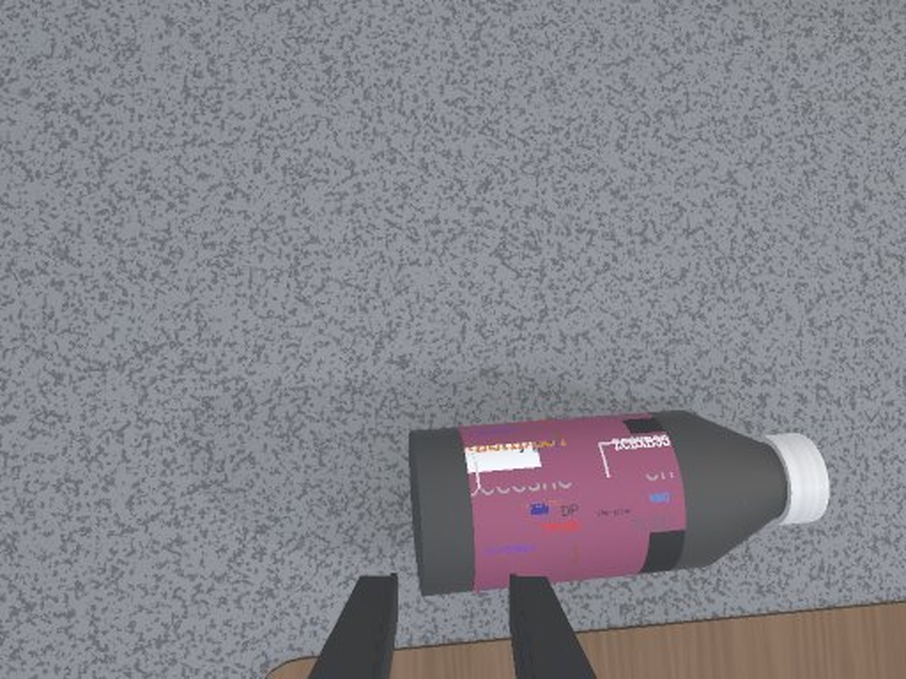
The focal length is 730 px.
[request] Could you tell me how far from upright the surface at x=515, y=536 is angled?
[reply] about 76°
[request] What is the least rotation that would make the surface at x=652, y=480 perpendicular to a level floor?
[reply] about 75°
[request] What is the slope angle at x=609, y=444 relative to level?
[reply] about 43°
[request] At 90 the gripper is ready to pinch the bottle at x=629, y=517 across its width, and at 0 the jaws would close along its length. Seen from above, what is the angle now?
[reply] about 5°
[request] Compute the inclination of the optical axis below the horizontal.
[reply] about 81°
